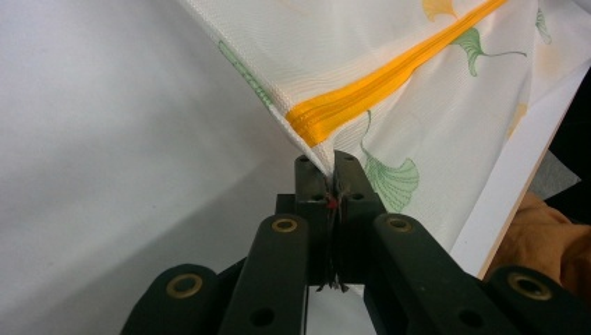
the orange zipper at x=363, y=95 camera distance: 0.175 metres
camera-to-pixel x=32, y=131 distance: 0.111 metres
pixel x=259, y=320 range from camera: 0.050 metres
